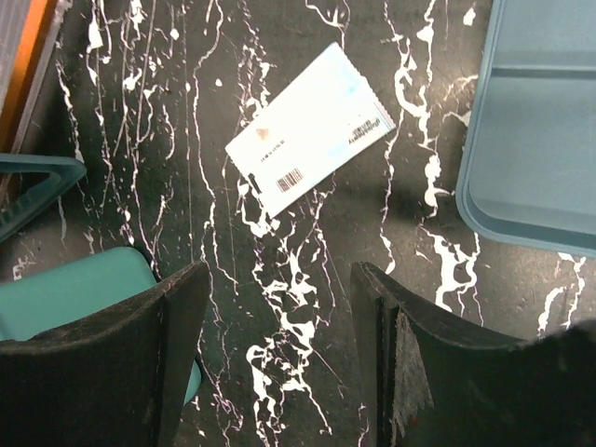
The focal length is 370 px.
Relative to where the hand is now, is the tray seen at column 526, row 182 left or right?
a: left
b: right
b

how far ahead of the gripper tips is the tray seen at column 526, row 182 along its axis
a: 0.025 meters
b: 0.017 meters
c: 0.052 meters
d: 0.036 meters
c

